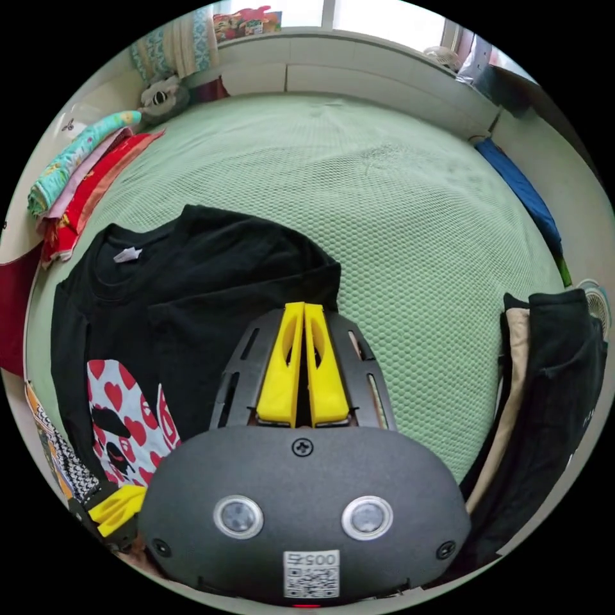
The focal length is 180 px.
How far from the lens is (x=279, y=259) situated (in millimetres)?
170

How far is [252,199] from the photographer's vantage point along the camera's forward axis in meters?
0.205

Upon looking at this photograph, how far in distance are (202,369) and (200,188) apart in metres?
0.275

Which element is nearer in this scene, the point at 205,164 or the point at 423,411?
the point at 423,411

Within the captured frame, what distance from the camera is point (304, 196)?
0.685 ft

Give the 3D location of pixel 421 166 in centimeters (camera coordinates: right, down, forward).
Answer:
(24.3, -31.6, 26.9)

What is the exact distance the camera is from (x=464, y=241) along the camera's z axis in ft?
0.661

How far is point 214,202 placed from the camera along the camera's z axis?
0.664 feet

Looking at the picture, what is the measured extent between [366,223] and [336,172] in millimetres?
119

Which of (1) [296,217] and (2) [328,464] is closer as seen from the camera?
(2) [328,464]

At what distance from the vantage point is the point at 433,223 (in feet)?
0.678

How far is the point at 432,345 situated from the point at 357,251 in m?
0.130

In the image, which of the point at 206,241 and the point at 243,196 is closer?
the point at 206,241

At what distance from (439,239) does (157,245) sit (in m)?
0.381

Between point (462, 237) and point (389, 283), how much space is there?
0.177 m

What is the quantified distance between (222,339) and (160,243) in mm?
163

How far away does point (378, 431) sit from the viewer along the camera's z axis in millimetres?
48

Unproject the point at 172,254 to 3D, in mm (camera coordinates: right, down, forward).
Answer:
(-164, -68, 170)

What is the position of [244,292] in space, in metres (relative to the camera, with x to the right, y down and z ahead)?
(-0.063, -0.018, 0.163)

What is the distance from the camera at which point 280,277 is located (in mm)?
169

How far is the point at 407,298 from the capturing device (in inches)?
6.84

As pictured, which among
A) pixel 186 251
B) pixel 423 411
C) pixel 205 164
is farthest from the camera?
pixel 205 164

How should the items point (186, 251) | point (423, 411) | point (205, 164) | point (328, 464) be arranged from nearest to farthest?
point (328, 464) < point (423, 411) < point (186, 251) < point (205, 164)
